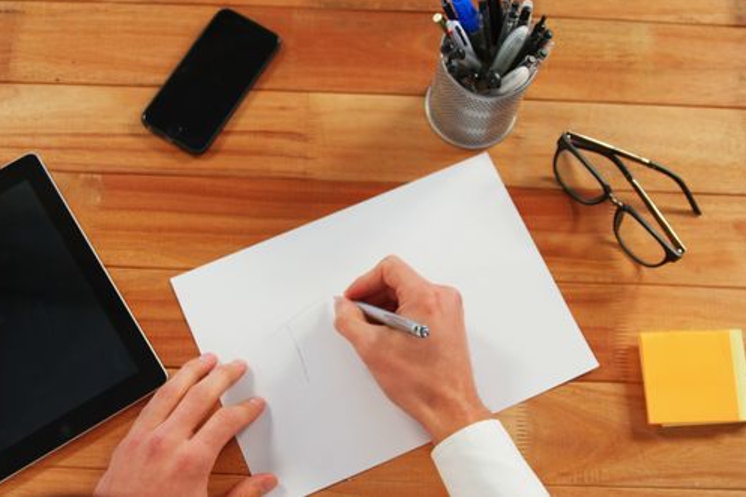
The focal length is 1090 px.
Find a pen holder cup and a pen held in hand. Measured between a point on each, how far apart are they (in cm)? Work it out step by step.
Pen holder cup: at (470, 111), depth ~ 91.0 cm
Pen held in hand: at (394, 320), depth ~ 87.6 cm
Offset across the image ~ 18.5 cm
Depth offset = 91.0 - 87.6 = 3.4 cm
Straight-line distance = sqrt(offset across the image**2 + depth offset**2) = sqrt(18.5**2 + 3.4**2) = 18.8 cm
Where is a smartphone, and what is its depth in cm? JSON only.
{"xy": [210, 81], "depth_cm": 98.3}
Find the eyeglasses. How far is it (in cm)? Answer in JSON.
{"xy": [599, 191], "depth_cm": 96.0}
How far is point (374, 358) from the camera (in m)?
0.89
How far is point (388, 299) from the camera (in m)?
0.94
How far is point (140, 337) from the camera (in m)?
0.92
